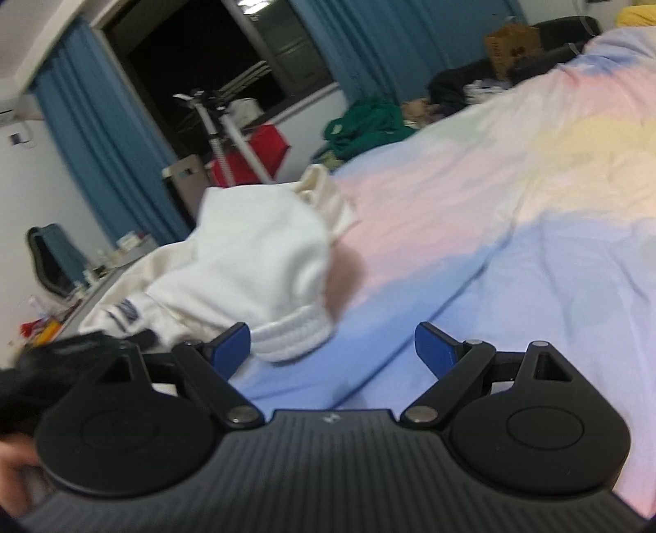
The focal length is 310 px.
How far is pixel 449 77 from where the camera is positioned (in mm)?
1183

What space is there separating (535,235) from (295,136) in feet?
5.538

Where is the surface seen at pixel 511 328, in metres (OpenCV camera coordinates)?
(0.133, 0.053, 0.196)

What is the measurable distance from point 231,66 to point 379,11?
103.4cm

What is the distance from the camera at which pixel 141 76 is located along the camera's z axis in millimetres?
1604

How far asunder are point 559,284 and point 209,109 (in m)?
1.287

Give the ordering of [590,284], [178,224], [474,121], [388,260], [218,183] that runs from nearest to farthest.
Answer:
[590,284]
[388,260]
[474,121]
[218,183]
[178,224]

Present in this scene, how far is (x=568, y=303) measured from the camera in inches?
7.04

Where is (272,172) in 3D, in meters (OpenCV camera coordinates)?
(-0.305, -0.420, 1.431)

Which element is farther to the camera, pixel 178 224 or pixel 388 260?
pixel 178 224

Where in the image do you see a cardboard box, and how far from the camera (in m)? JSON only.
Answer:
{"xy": [513, 45], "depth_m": 1.126}

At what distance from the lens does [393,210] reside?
1.460 feet

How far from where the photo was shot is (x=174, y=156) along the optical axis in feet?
5.781

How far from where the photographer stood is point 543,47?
1.071 m

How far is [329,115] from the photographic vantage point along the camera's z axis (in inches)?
65.83

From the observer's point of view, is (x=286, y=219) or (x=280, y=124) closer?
(x=286, y=219)

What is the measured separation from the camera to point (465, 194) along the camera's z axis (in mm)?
385

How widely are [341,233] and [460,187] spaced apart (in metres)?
0.192

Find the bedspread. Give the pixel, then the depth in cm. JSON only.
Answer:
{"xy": [513, 226], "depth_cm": 28.9}
